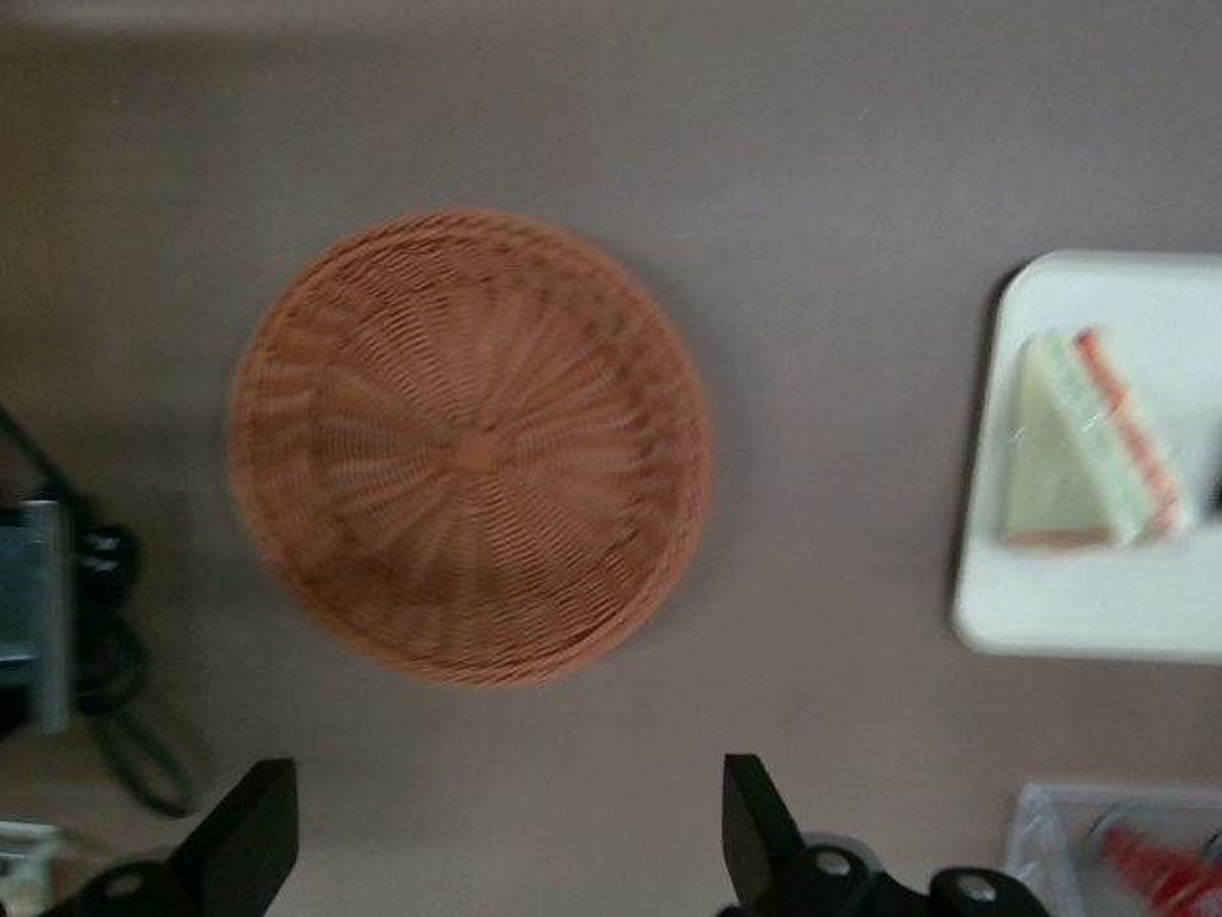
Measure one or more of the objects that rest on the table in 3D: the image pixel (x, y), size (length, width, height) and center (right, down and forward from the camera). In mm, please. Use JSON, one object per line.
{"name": "brown wicker basket", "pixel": [472, 446], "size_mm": [285, 284, 58], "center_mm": [-87, -3, 476]}

